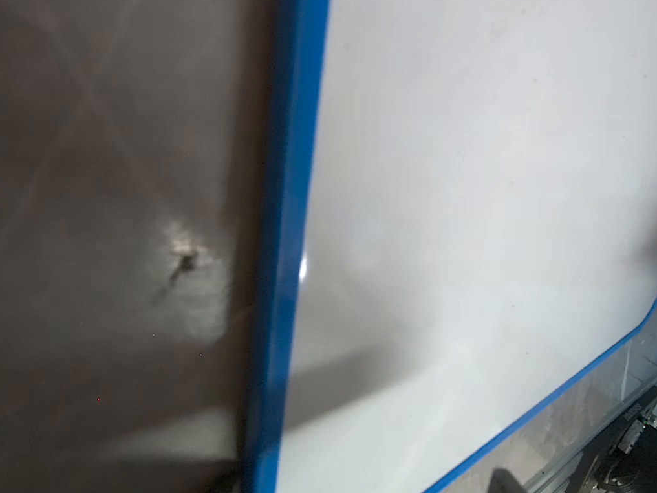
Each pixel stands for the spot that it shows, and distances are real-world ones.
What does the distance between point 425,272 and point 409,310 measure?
0.034 feet

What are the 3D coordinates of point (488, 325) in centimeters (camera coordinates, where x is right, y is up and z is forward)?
(5.0, -2.3, 13.1)

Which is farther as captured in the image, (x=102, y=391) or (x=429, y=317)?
(x=429, y=317)

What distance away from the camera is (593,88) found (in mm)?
110

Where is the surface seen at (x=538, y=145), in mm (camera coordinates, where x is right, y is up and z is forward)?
(53, 24, 105)

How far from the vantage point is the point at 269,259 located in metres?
0.08

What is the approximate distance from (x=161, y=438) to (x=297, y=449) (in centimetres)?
3.4

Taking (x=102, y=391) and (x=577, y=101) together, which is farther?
(x=577, y=101)

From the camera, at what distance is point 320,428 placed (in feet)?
0.34

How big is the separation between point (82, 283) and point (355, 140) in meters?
0.04

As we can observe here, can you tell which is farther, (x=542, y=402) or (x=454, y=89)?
(x=542, y=402)

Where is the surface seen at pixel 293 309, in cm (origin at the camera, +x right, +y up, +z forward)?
(-0.6, -1.1, 8.3)

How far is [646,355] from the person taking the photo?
352 mm

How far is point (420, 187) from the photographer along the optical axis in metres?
0.09

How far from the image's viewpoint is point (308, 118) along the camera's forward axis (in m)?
0.07

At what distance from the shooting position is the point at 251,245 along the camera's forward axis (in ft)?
0.24

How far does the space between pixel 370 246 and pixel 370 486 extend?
0.268 feet

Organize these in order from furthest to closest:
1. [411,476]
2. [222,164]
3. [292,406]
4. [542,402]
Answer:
[542,402], [411,476], [292,406], [222,164]

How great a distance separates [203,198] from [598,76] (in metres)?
0.11

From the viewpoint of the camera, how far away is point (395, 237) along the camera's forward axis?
0.09 meters

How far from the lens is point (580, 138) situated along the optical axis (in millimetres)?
117

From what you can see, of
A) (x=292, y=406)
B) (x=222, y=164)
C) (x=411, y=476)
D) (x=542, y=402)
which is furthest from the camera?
(x=542, y=402)
